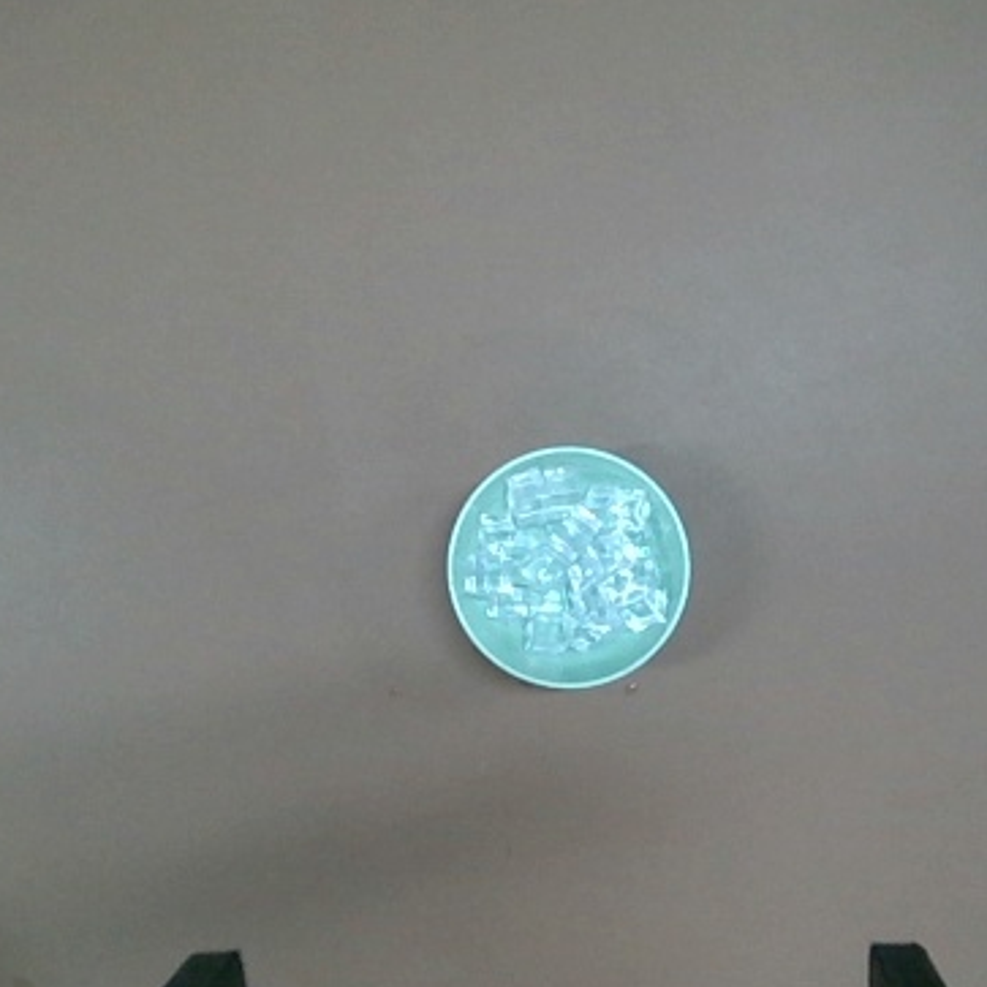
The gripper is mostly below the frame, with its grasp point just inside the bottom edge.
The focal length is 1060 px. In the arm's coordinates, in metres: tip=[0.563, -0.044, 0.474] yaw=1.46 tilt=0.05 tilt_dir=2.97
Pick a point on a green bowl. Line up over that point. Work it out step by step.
Green bowl: pixel (607, 662)
Where the gripper would land: (600, 634)
Offset right in the picture ≈ 0.004 m
Offset up in the picture ≈ -0.016 m
Picture right, in the arm's axes = (cos(yaw), sin(yaw)) = (cos(1.46), sin(1.46)) = (0.111, 0.994)
Picture up, in the arm's axes = (-sin(yaw), cos(yaw)) = (-0.994, 0.111)
Move = offset right · picture right + offset up · picture up = 0.004 · (0.111, 0.994) + (-0.016) · (-0.994, 0.111) = (0.016, 0.002) m
Goal = tip + move = (0.563, -0.044) + (0.016, 0.002) = (0.579, -0.042) m
Distance to move = √(0.016² + 0.002²) = 0.016 m
Lined up already (within 0.02 m)? 0.016 < 0.02, so yes
